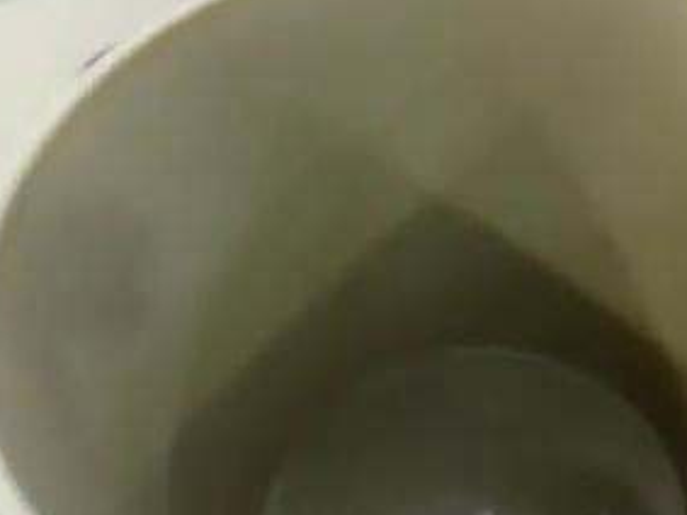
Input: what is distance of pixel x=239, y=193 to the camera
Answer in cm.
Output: 13.2 centimeters.
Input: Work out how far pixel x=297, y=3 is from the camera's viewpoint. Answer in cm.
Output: 12.2 centimeters.
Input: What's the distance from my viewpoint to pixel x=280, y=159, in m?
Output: 0.133 meters.
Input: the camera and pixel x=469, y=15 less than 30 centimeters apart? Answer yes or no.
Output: Yes.
